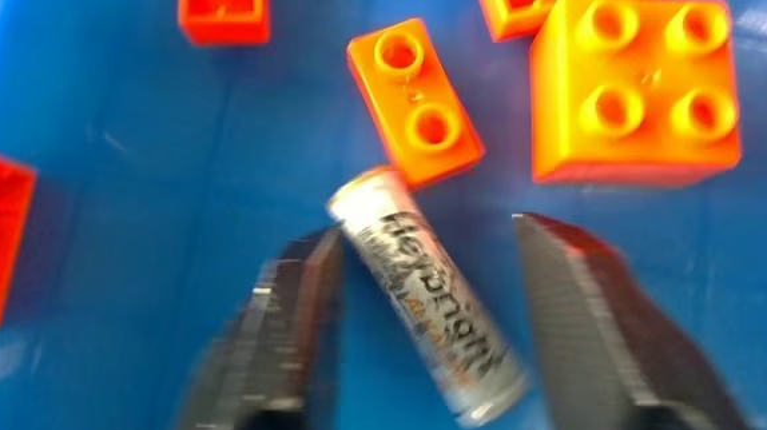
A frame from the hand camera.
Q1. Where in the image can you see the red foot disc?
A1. This photo doesn't show any red foot disc.

